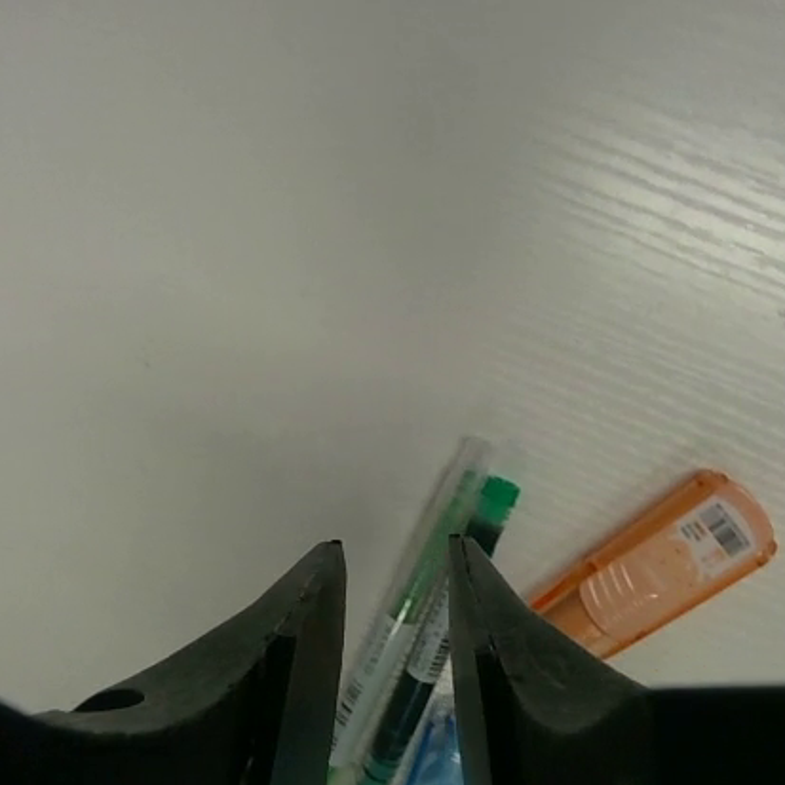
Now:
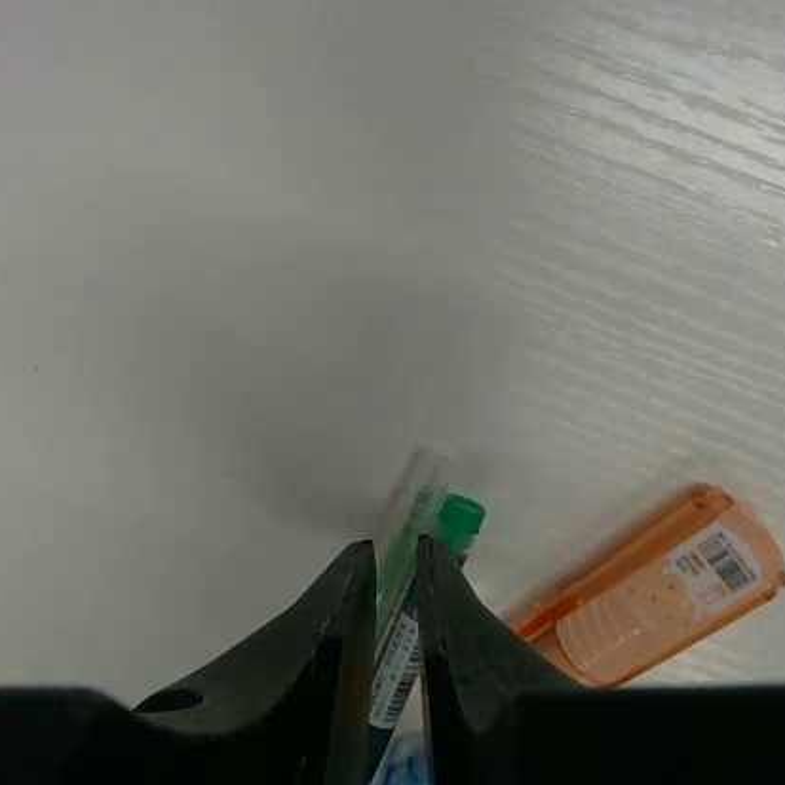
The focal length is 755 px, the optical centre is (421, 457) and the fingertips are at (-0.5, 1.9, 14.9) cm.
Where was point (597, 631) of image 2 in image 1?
[616, 592]
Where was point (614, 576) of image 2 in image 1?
[629, 544]
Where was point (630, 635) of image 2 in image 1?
[645, 598]
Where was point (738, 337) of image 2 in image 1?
[730, 347]
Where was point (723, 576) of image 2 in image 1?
[721, 542]
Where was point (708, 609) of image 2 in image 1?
[709, 571]
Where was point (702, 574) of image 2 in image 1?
[703, 540]
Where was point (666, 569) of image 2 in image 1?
[672, 535]
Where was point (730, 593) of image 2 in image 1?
[728, 557]
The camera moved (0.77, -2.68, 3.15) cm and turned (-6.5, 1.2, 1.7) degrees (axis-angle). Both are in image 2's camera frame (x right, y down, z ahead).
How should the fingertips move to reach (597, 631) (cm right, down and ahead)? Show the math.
In image 1: (616, 592)
Lens distortion: small
Corrected for the turn = (616, 592) rotated by (6.5, -1.2, -1.7) degrees = (599, 499)
Parallax in y = 499 − 631 = -132 px
Pixels from centre = 499 − 457 = 42 px
Depth = (focal length × move down − pixels from centre × move ahead) ÷ parallax = (755 × (-2.68) − 42 × 3.15) ÷ (-132) = (-2023.4 − 132.3) ÷ (-132) = -2155.7 ÷ (-132) = 16.3 cm
Right of the camera = (x − centre x) × depth ÷ focal length = (597 − 421) × 16.3 ÷ 755 = 3.8 cm
Down from the camera = (y − centre y) × depth ÷ focal length = (631 − 457) × 16.3 ÷ 755 = 3.8 cm
Offset = (right, down, depth) − fingertips = (3.8, 3.8, 16.3) − (-0.5, 1.9, 14.9) = (4.3, 1.9, 1.4) cm
Between the fingers? no
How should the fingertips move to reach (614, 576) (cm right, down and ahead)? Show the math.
In image 1: (629, 544)
Lens distortion: small
Corrected for the turn = (629, 544) rotated by (6.5, -1.2, -1.7) degrees = (612, 452)
Parallax in y = 452 − 576 = -124 px
Pixels from centre = 452 − 457 = -5 px
Depth = (focal length × move down − pixels from centre × move ahead) ÷ parallax = (755 × (-2.68) − (-5) × 3.15) ÷ (-124) = (-2023.4 − (-15.75)) ÷ (-124) = -2007.65 ÷ (-124) = 16.2 cm
Right of the camera = (x − centre x) × depth ÷ focal length = (614 − 421) × 16.2 ÷ 755 = 4.1 cm
Down from the camera = (y − centre y) × depth ÷ focal length = (576 − 457) × 16.2 ÷ 755 = 2.6 cm
Offset = (right, down, depth) − fingertips = (4.1, 2.6, 16.2) − (-0.5, 1.9, 14.9) = (4.6, 0.7, 1.3) cm
Between the fingers? maybe
